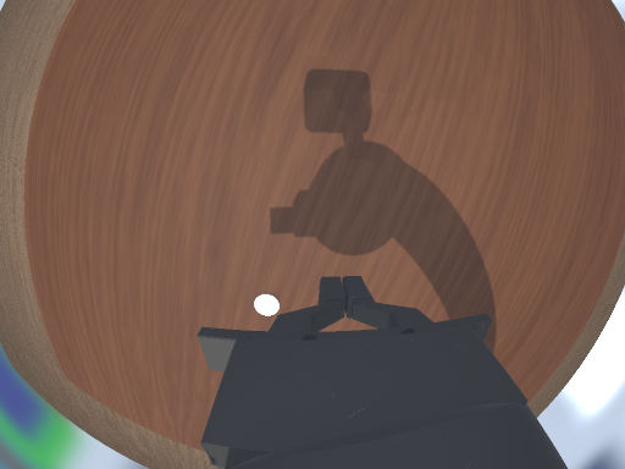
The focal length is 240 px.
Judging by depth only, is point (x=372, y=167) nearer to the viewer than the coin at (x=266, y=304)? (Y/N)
Y
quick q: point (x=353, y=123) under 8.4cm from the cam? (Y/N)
N
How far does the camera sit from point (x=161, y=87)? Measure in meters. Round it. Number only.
0.15
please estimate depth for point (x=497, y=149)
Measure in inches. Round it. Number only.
7
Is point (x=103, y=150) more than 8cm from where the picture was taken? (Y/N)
Y
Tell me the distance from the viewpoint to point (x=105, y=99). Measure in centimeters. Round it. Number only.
15
